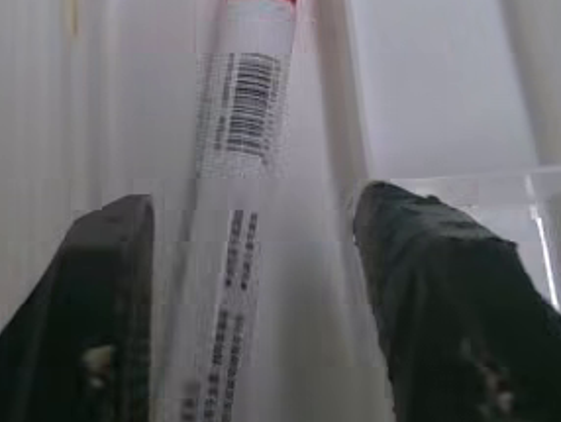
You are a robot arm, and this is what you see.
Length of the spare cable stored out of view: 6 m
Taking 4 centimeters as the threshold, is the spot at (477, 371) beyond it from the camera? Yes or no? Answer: Yes.
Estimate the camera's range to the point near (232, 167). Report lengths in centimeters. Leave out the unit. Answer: 14.1
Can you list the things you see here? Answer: Two dark gripper fingers, a labelled tube-like object, white surfaces, a clear plastic edge
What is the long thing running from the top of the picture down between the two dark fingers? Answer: It is a clear or whitish tube-like object with a printed barcode label.
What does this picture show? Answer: Two worn, dark gripper fingers are positioned on either side of a slim, barcoded tube-like object lying over a white surface.
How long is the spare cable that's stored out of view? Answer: The spare cable is 6 m long.
